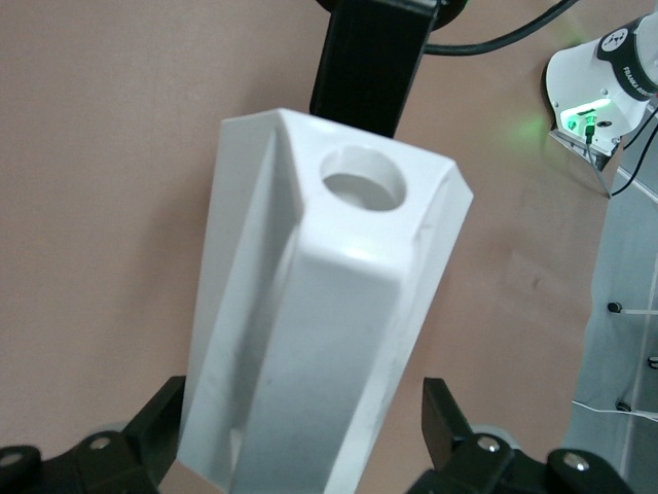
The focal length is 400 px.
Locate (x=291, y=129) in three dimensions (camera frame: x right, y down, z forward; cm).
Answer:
(-1.0, -3.1, 10.0)

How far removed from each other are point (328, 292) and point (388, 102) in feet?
0.521

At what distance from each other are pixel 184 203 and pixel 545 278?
0.609 meters

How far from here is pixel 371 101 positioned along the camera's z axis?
215mm

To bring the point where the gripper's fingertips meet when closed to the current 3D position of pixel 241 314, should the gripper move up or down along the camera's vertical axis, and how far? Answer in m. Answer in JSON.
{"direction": "up", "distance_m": 0.045}

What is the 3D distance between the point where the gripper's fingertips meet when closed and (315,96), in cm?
15.9

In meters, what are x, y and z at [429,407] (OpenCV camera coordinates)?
(0.034, 0.054, 0.139)

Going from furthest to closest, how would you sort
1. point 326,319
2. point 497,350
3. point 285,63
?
point 497,350
point 285,63
point 326,319

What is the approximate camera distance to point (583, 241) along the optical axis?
2.468 ft

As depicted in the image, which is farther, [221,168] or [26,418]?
[26,418]

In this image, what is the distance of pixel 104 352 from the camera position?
0.411m

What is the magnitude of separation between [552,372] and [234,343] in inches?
29.38

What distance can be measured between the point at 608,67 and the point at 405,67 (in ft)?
2.059

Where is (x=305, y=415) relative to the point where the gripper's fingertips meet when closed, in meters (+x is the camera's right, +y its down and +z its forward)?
(0.004, -0.021, -0.064)

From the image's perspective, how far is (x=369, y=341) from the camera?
0.297ft

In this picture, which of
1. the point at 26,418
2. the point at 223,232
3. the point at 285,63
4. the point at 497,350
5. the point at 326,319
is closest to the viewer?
the point at 326,319

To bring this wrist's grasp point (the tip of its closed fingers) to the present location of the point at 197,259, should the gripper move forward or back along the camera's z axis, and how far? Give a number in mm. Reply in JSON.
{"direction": "forward", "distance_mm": 291}

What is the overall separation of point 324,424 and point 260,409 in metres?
0.017

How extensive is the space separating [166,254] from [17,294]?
13.9 cm

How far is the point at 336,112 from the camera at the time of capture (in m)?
0.220

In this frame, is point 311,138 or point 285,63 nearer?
point 311,138

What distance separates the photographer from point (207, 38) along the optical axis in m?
0.472

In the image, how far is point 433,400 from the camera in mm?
133

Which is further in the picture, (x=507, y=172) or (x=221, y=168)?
(x=507, y=172)

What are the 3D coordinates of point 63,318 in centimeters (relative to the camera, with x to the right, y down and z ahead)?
(-27.1, 6.7, 39.7)

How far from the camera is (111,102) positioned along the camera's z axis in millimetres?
425

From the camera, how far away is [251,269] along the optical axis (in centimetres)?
10.3
